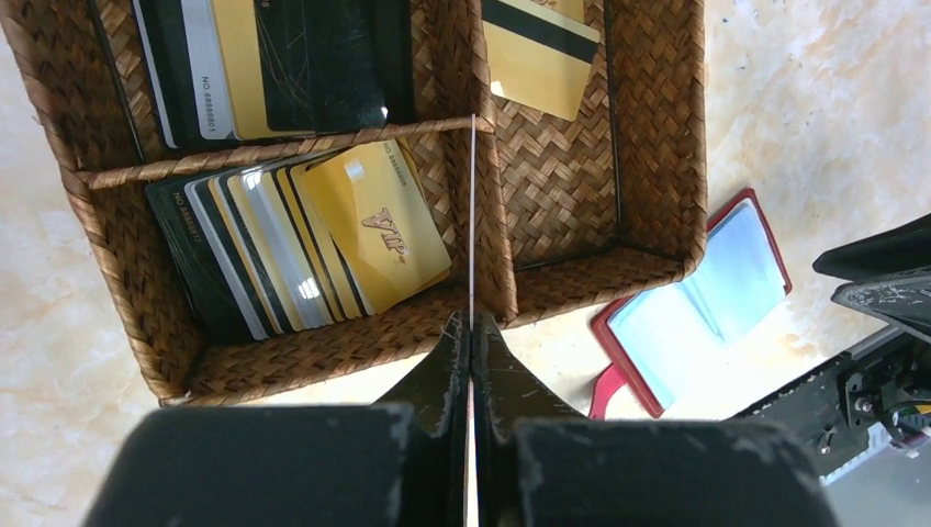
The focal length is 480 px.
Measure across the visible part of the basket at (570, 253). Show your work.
Real size: about 26.2 cm
Edges: (70, 202), (704, 202)
Size in pixels = 704 - 70 = 634 px
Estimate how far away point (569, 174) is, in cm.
29.6
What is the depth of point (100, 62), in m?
0.20
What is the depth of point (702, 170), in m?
0.23
